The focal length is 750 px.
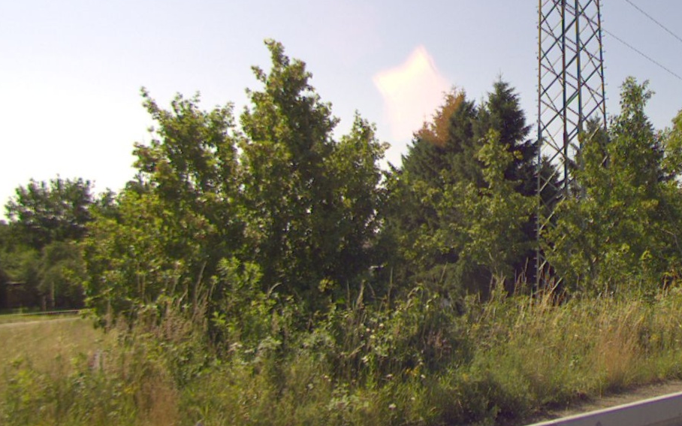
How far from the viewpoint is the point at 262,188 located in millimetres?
9249

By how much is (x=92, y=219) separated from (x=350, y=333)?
442cm

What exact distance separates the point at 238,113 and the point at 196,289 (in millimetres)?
2283

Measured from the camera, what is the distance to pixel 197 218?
8.38 m

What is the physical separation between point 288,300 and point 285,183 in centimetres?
169

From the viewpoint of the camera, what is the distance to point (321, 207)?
1042cm

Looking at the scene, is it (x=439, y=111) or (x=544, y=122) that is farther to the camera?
(x=439, y=111)

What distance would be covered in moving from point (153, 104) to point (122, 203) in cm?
207

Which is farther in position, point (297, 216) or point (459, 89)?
point (459, 89)

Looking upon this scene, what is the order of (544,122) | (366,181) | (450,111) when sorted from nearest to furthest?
(366,181)
(544,122)
(450,111)

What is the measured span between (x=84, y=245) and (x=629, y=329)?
6705 millimetres

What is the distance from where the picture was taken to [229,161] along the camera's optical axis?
10.1 meters

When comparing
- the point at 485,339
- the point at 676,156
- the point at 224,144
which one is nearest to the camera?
the point at 485,339

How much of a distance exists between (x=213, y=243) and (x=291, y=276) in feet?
3.93

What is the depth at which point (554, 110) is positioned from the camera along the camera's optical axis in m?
27.8

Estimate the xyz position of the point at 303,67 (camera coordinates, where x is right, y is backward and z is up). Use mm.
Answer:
(-452, -10047, 1823)

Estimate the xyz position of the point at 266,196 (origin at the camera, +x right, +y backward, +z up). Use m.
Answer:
(-0.83, -8.93, 0.18)

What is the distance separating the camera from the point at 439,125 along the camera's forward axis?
178 feet

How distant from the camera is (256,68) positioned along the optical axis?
10021 millimetres

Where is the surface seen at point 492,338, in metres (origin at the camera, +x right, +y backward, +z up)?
(1.77, -8.59, -1.42)

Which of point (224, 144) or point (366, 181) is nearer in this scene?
point (224, 144)

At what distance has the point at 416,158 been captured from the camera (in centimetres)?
5655

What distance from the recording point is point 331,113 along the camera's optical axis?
32.5 feet
